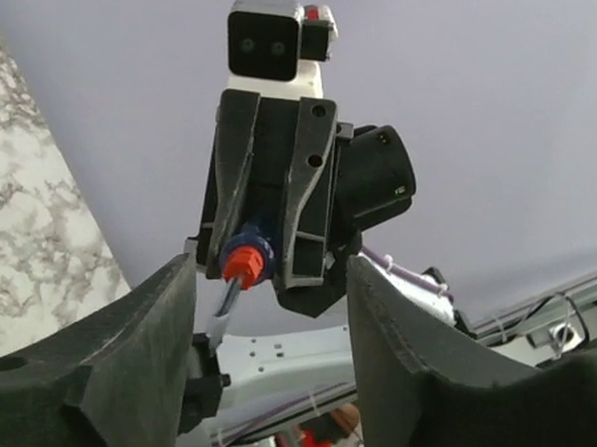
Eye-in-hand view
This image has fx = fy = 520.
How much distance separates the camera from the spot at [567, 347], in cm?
That's 84.8 cm.
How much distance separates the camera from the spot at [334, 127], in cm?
That's 28.3 cm.
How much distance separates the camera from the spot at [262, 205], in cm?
That's 26.8 cm.
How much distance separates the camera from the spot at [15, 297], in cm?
That's 51.1 cm.
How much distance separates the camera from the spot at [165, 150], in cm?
That's 78.8 cm.
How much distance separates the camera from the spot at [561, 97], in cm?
That's 81.2 cm.
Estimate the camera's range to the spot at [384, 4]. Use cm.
Roughly 75.9 cm from the viewpoint.
